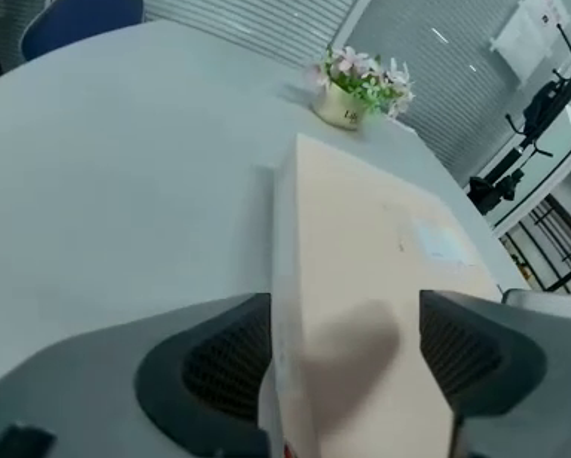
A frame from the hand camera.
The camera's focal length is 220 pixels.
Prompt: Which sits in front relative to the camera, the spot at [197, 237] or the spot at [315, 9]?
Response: spot at [197, 237]

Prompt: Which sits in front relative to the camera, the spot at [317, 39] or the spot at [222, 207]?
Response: spot at [222, 207]

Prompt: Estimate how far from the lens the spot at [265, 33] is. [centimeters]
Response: 53.7

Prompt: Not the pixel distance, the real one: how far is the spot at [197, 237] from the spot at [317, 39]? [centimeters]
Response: 70.3

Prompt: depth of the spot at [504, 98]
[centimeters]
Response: 57.3

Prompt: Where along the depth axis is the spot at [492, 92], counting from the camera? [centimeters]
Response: 56.9

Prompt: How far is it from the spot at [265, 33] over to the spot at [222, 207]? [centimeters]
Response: 65.2

